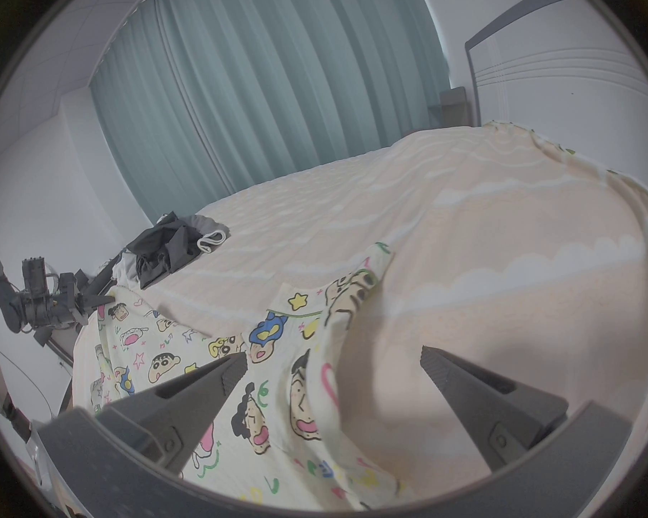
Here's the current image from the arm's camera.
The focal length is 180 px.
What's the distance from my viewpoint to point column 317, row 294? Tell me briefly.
The depth of point column 317, row 294 is 18.6 cm.

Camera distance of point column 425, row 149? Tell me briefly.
Seen from the camera, point column 425, row 149 lies at a depth of 26.7 cm.

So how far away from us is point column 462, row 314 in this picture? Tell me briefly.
From where the picture was taken, point column 462, row 314 is about 7.6 cm away.

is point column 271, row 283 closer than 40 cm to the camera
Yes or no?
yes

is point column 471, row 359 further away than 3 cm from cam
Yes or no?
yes

